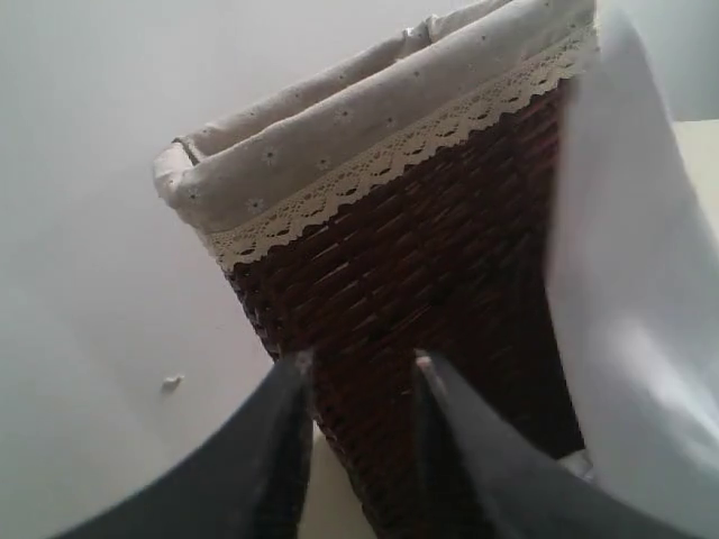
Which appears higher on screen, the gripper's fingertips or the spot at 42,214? the spot at 42,214
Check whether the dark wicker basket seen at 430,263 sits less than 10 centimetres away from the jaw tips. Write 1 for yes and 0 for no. 0
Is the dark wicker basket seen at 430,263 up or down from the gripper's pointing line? down
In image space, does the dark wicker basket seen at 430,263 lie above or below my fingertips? above
